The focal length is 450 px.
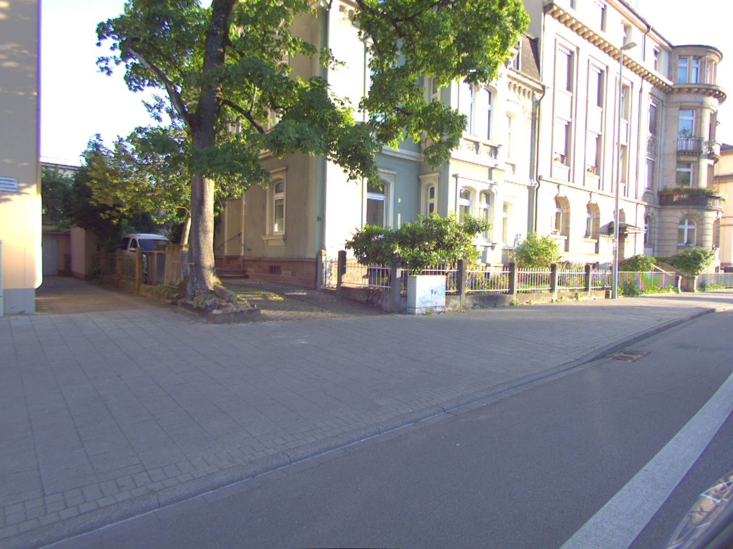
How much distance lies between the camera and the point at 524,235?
71.3 ft

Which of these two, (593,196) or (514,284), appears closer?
(514,284)

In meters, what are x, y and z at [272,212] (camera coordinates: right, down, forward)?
(-3.52, -2.21, 16.81)

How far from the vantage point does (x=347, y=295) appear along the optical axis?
42.9ft

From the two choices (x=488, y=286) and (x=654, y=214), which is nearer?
(x=488, y=286)

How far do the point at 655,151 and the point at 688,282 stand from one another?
981cm

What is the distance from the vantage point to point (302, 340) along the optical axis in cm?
756

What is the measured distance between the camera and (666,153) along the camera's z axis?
32.7 metres

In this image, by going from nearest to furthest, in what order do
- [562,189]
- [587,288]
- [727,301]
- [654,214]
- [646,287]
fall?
[587,288], [727,301], [646,287], [562,189], [654,214]

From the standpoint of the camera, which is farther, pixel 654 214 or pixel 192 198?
pixel 654 214

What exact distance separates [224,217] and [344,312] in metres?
11.4

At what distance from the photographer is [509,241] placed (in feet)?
69.6

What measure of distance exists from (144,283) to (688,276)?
94.0 ft

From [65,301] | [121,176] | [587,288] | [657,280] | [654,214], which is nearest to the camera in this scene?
[65,301]

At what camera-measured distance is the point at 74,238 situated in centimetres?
2326

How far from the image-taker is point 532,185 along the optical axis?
72.0ft

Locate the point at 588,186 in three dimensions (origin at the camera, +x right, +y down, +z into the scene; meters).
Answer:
(12.04, -4.61, 25.18)

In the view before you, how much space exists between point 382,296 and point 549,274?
8505mm

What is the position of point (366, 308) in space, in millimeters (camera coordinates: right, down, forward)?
(-6, 839, 11699)

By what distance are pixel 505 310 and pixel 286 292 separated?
6.24 meters

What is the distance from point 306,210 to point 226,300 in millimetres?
6181

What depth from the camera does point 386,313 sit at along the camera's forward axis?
1122 cm

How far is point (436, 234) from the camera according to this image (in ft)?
39.7
